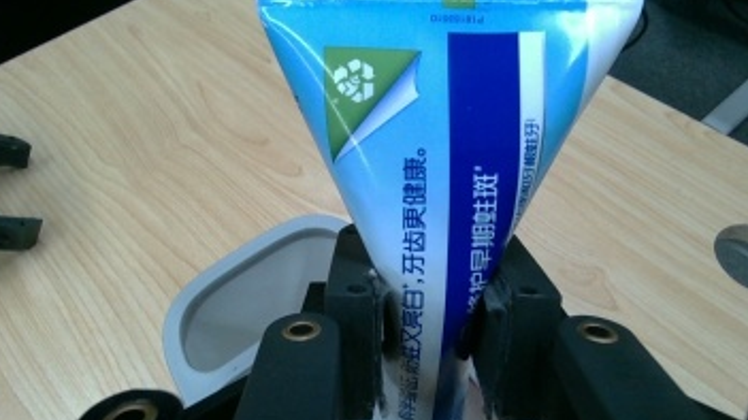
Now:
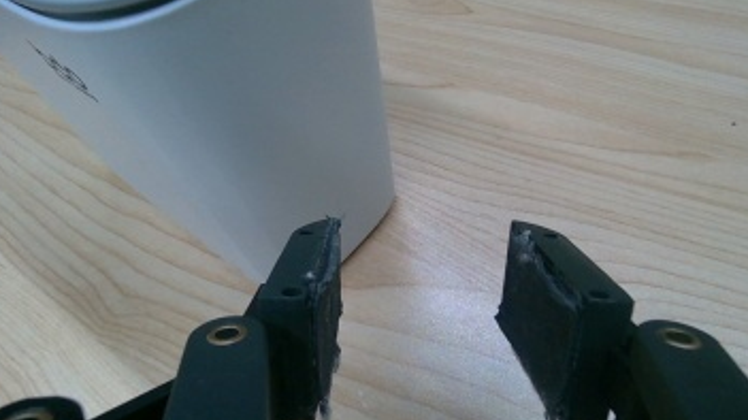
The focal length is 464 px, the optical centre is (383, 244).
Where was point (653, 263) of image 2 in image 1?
out of view
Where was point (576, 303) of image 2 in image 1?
on the gripper
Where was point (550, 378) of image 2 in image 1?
on the gripper
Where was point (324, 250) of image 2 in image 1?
on the gripper
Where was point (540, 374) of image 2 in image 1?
on the gripper
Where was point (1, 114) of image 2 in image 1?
[160, 283]
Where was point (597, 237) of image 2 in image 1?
out of view
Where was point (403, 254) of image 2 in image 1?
out of view
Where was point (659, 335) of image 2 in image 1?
on the gripper
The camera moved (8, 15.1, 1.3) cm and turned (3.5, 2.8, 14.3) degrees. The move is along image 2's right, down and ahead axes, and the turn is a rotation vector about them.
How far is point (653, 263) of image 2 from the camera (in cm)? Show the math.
Match in image 1: out of view, so can't triangulate
Depth by eye ≈ 16.0 cm
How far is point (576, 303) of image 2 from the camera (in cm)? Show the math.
Match in image 1: it moves with the camera, so can't triangulate
Depth by eye ≈ 7.7 cm
